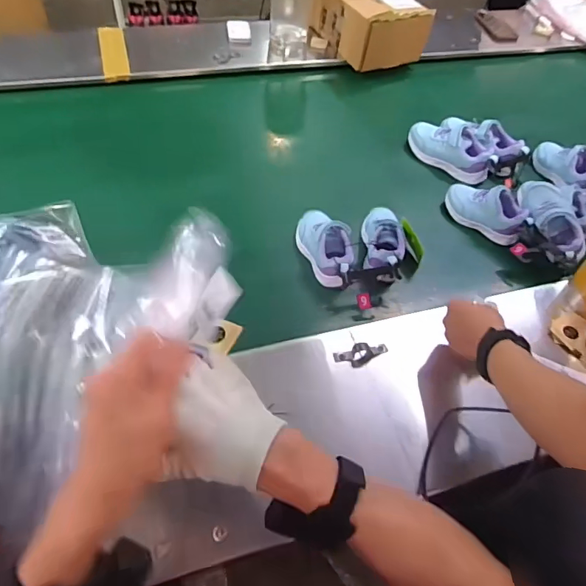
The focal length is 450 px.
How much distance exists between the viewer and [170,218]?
1307 millimetres

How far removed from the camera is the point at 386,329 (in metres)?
0.66

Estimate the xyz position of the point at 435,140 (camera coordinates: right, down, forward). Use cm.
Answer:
(29.1, -31.2, 92.7)

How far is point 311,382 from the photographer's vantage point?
0.62 metres

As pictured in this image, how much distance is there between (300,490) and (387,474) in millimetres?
222

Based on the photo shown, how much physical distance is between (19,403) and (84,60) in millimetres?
925

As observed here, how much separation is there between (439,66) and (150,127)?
31.93 inches

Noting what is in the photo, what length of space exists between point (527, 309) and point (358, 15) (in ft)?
2.57

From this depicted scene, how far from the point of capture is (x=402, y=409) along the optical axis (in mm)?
585

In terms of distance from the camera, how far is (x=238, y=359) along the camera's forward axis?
0.63 m

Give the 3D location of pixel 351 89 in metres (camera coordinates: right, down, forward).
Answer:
(0.147, -0.510, 1.135)

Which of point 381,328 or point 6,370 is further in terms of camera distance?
point 381,328

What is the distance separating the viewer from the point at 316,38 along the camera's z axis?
47.94 inches

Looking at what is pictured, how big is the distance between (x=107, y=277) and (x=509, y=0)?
190.9cm

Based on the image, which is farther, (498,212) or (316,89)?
(316,89)

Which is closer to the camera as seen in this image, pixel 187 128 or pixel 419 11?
pixel 419 11

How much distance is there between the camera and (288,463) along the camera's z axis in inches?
14.62

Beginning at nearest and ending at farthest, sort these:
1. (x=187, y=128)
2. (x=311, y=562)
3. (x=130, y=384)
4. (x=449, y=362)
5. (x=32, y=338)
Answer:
(x=130, y=384) < (x=32, y=338) < (x=311, y=562) < (x=449, y=362) < (x=187, y=128)

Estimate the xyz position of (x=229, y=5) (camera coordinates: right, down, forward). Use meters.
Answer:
(-0.314, -1.413, 2.226)

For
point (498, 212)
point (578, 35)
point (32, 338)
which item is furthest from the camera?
point (578, 35)

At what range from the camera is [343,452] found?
0.58 meters

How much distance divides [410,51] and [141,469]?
117.7 centimetres

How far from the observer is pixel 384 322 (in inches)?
26.19
